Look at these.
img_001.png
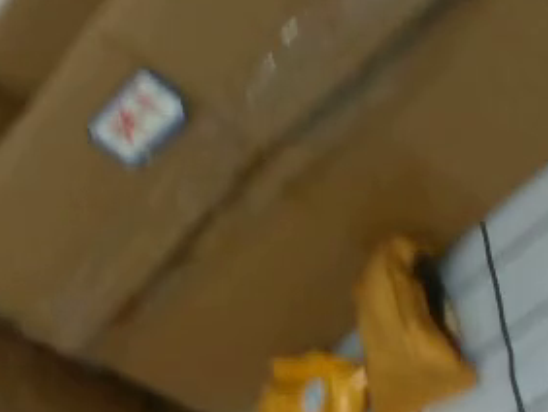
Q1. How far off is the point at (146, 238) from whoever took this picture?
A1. I'd estimate 50.3 cm.

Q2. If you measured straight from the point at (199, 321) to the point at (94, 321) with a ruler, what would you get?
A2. That's roughly 4.8 cm.

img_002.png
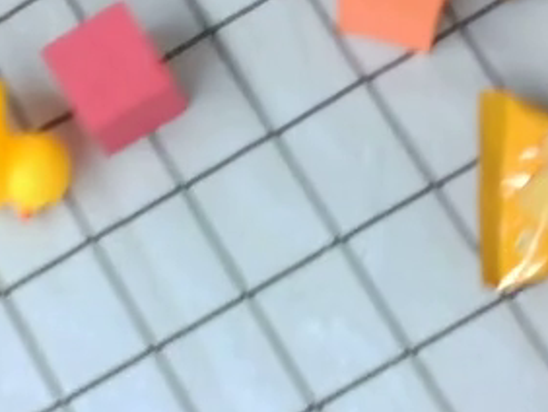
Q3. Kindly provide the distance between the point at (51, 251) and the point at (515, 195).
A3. It comes to 17.4 cm.

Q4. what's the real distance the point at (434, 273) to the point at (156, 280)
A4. About 10.4 cm apart.

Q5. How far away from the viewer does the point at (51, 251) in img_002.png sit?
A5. Roughly 45.0 cm from the viewpoint.

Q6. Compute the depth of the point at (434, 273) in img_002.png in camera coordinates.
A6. I'd say 44.0 cm.

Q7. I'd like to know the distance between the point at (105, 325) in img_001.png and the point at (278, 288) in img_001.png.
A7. Roughly 8.2 cm.

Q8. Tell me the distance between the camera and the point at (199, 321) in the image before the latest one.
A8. Somewhere near 54.2 cm.

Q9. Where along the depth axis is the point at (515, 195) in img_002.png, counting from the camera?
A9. Depth: 42.3 cm.

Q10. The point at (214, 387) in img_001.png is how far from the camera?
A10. Its depth is about 57.4 cm.

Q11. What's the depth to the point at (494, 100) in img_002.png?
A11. Roughly 43.0 cm from the viewpoint.

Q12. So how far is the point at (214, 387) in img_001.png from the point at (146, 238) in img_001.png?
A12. I get 10.7 cm.

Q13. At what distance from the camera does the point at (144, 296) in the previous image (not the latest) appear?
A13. Somewhere near 52.8 cm.

